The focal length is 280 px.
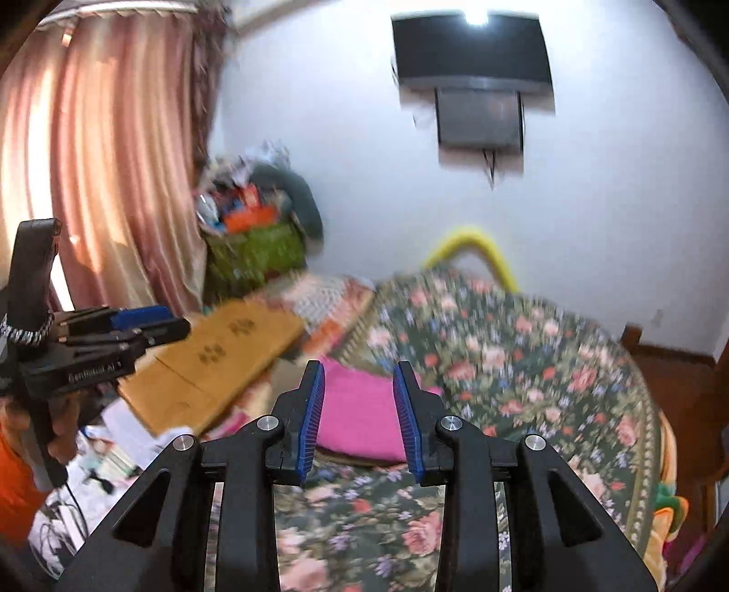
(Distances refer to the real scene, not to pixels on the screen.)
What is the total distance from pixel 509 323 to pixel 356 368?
1.219 ft

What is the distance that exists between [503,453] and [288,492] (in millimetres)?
403

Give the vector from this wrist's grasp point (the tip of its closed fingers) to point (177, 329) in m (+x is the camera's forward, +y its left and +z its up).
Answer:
(0.049, 0.134, 0.016)

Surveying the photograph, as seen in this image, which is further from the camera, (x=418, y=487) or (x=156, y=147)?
(x=156, y=147)

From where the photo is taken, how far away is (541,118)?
0.87 meters

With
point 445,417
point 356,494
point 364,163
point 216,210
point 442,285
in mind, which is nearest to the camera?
point 445,417

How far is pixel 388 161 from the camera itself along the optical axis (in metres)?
1.32

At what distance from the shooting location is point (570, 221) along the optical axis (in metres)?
1.02

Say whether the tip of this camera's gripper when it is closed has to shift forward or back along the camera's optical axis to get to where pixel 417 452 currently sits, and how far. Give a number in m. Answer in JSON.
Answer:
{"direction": "back", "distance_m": 0.058}

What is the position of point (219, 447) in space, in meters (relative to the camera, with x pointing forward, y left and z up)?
(0.067, 0.040, -0.042)

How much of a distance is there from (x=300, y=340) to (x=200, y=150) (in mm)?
1642

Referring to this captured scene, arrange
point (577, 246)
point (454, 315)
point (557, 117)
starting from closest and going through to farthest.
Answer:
point (454, 315) < point (557, 117) < point (577, 246)

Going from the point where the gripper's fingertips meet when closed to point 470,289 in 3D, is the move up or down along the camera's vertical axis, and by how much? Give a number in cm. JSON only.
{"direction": "up", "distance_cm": 6.9}

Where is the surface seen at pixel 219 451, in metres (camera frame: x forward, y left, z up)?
(0.066, 0.039, -0.043)

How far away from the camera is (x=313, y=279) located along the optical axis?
42.88 inches

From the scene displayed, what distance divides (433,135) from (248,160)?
3.535 ft

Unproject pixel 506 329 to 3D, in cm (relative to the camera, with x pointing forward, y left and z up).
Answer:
(57.6, -34.2, -6.1)

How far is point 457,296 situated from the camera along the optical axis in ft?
2.15

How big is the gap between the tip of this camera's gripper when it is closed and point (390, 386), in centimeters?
37.4

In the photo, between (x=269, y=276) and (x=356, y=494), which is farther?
(x=269, y=276)

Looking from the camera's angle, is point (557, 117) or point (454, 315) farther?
point (557, 117)

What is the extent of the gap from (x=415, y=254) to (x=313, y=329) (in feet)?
2.78

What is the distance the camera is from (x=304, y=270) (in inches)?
70.85

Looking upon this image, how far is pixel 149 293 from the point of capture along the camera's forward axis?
126.8 centimetres

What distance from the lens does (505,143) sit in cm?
96.2

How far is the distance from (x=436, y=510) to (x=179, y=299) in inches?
64.93

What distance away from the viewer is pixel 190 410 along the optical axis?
0.51 metres
